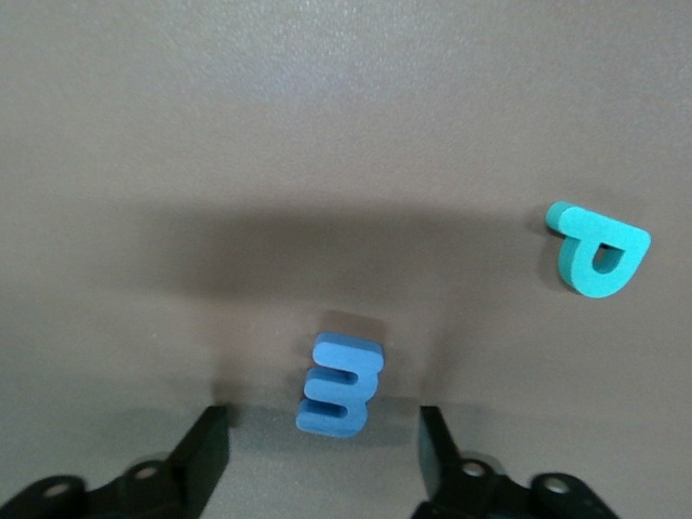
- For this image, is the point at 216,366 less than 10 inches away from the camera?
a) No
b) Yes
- b) Yes
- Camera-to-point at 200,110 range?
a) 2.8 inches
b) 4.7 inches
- b) 4.7 inches
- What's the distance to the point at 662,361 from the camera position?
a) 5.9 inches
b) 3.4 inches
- a) 5.9 inches
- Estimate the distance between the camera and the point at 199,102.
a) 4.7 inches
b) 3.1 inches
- a) 4.7 inches
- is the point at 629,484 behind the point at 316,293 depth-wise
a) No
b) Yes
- b) Yes
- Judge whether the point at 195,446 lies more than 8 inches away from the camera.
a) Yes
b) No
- b) No
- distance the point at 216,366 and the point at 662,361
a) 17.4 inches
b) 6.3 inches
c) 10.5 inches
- b) 6.3 inches
